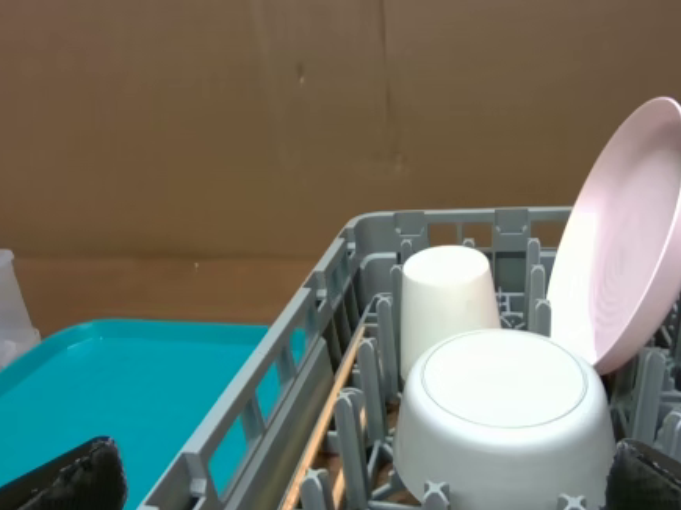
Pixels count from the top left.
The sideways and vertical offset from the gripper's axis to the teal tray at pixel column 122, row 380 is 222 millimeters left and 205 millimeters down.
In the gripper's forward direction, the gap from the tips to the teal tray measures 308 millimeters.
